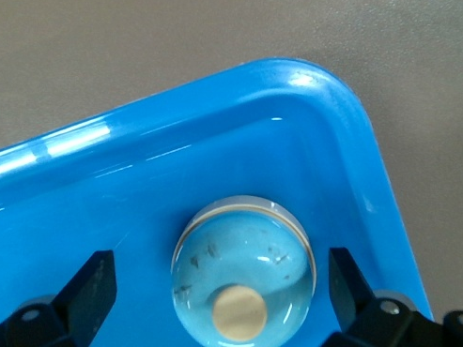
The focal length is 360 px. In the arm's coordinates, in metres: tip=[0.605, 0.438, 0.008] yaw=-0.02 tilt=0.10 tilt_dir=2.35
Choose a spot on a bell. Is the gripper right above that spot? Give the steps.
Bell: at (243, 267)
Going straight down, the gripper lands at: (221, 255)
Gap right in the picture: about 0.012 m
Gap up in the picture: about 0.006 m (as if seen from straight overhead; perspective puts the point's pixel below the landing spot)
Picture right, in the arm's axes = (cos(yaw), sin(yaw)) = (cos(-0.02), sin(-0.02)) = (1.000, -0.020)
Picture up, in the arm's axes = (-sin(yaw), cos(yaw)) = (0.020, 1.000)
Move = gap right * picture right + gap up * picture up = 0.012 * (1.000, -0.020) + 0.006 * (0.020, 1.000) = (0.012, 0.006) m
New position = tip + move = (0.605, 0.438) + (0.012, 0.006) = (0.617, 0.444) m
Length of the move = sqrt(0.012^2 + 0.006^2) = 0.013 m
Lined up (within 0.02 m)? 0.013 < 0.02, so yes
